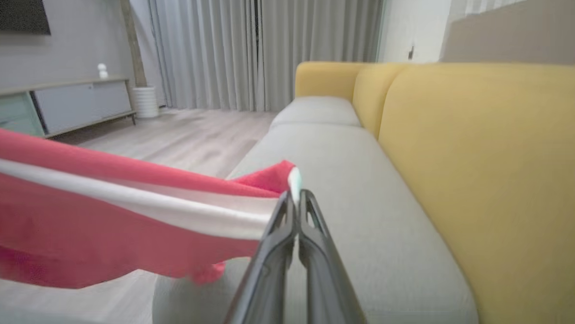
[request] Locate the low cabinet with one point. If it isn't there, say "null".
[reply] (56, 106)
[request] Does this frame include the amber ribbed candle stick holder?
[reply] no
